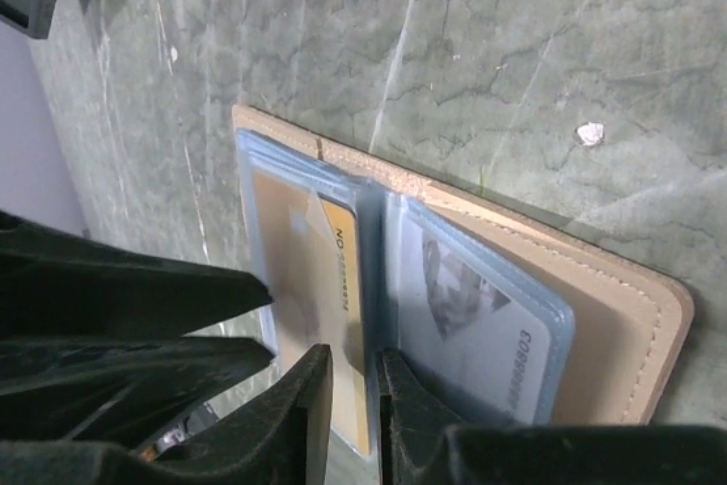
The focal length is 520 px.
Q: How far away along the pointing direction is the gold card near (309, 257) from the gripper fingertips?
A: 22mm.
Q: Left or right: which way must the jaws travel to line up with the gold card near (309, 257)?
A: Left.
